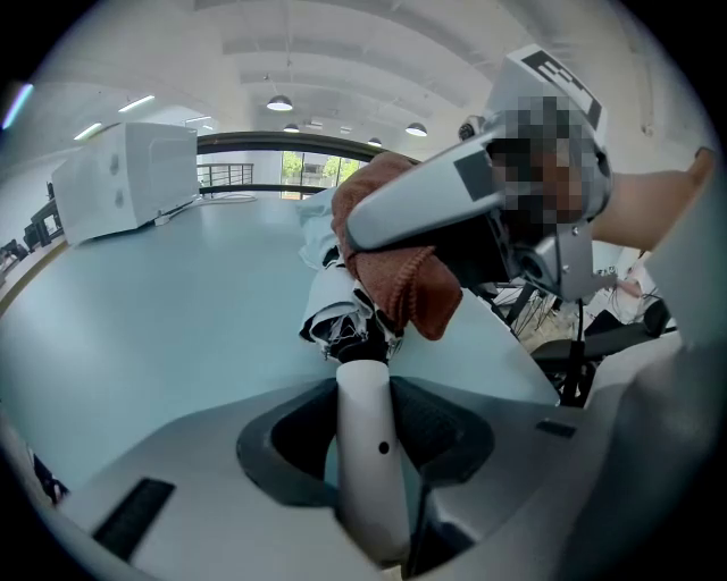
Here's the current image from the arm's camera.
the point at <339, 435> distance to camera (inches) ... 3.1
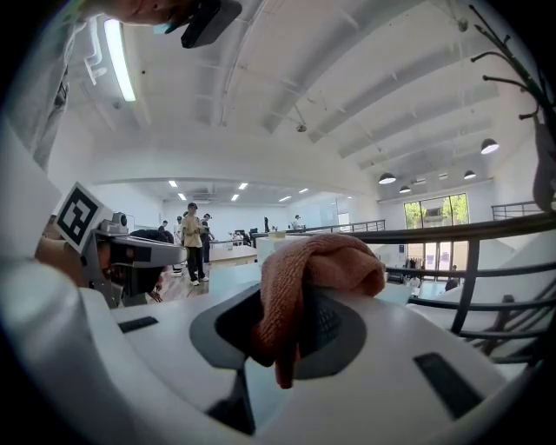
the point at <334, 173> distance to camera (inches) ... 167.8
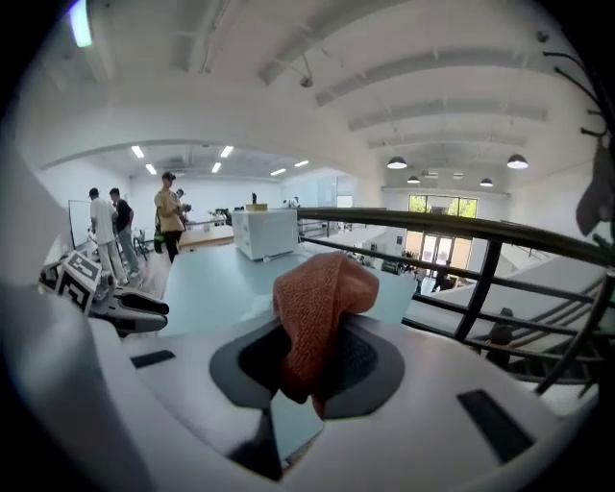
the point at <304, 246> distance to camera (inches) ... 41.4
